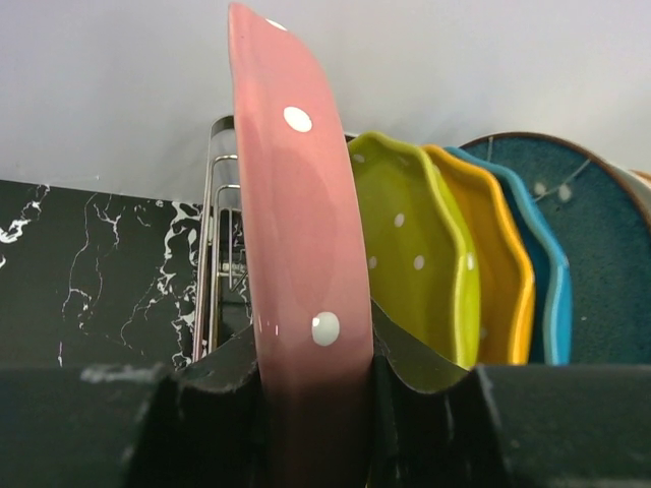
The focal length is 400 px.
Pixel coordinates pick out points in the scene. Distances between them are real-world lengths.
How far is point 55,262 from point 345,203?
28.7 centimetres

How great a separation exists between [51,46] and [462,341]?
10.46 inches

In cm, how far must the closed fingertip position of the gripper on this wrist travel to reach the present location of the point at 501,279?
8.0

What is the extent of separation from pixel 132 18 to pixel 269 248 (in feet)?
0.68

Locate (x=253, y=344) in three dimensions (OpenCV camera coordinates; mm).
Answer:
(-18, 22, 93)

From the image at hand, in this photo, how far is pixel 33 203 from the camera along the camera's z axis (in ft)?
1.01

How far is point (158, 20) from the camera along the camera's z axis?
216mm

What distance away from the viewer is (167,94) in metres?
0.26

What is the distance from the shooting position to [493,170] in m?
0.20

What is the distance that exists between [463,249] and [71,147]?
0.936ft

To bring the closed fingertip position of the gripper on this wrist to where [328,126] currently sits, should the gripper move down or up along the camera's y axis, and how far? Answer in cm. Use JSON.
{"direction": "up", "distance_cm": 4.9}

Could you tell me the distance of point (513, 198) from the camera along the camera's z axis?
18.9cm

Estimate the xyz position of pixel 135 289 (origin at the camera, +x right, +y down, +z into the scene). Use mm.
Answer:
(-147, 31, 301)

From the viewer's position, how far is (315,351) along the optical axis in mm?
79

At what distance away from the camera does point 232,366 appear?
0.263 ft

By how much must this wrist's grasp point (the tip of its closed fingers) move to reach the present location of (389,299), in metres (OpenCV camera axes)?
(0.028, 0.003, 0.028)

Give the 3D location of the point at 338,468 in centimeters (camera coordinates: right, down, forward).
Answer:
(0.2, 4.6, 8.2)

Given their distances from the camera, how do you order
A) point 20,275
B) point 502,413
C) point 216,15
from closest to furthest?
point 502,413 → point 216,15 → point 20,275

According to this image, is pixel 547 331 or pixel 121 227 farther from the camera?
pixel 121 227

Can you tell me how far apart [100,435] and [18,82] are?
0.969 ft

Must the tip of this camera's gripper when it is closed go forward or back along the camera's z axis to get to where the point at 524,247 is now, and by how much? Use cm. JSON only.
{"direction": "forward", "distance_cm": 2.7}

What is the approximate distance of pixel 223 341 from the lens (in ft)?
0.99

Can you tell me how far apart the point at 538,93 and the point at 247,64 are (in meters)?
0.27

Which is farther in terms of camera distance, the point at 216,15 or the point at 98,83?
the point at 98,83

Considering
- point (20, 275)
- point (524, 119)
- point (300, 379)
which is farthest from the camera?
point (524, 119)

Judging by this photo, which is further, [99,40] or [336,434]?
[99,40]

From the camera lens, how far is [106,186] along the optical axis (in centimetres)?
32.7
